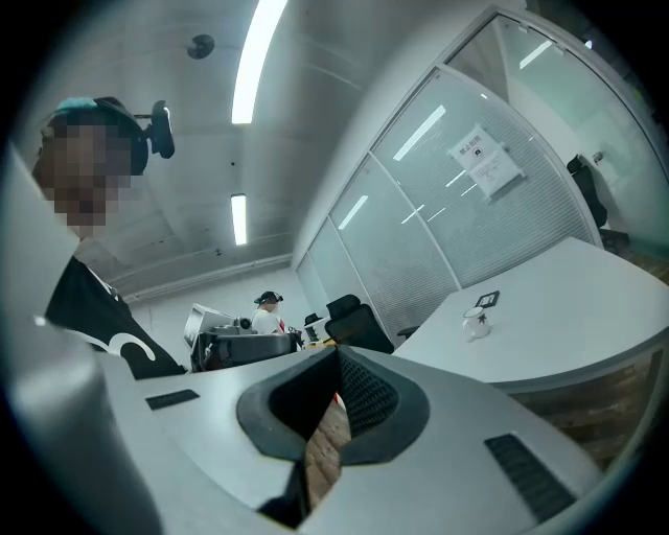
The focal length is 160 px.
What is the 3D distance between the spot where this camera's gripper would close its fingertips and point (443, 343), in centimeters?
70.2

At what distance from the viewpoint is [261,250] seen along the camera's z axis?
3715 mm

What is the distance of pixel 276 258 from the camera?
3.693 metres

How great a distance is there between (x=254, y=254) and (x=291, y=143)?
105.31 inches

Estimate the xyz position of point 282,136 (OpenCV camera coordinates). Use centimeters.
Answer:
(-85.1, -207.7, 200.1)

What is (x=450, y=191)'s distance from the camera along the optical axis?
3.336 feet

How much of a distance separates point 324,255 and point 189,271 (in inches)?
139.29

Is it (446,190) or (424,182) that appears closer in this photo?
(446,190)

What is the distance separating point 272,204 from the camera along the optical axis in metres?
3.060

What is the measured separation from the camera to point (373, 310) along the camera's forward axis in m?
2.037

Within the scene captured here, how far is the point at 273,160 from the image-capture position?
7.512 feet

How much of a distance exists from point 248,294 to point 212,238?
5.050 feet

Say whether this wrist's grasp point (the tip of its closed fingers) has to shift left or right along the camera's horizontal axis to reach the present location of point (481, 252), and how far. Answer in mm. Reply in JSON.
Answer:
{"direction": "right", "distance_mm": 1094}

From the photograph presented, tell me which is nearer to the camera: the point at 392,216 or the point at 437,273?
the point at 437,273

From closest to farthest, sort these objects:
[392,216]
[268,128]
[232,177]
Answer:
[392,216]
[268,128]
[232,177]

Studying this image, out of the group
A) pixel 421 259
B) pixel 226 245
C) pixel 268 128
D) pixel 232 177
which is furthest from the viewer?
pixel 226 245

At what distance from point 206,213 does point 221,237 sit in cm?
74.6

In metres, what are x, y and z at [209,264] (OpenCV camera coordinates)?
(-3.168, -0.070, 3.322)

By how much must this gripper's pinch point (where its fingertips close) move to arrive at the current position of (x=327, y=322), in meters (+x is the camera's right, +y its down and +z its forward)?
(-0.072, 0.427, 1.234)

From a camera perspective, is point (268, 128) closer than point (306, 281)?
Yes

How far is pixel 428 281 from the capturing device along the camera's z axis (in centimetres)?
135.8

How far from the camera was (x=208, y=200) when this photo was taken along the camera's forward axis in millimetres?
2324

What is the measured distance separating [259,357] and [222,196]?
337.3 centimetres

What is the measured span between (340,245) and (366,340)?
1.380 m

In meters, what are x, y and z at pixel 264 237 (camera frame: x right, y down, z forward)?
(-1.621, -0.679, 3.360)

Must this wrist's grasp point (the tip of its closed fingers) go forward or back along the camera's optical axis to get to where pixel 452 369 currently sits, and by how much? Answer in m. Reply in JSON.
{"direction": "forward", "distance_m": 0.277}

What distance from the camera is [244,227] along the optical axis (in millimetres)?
2352
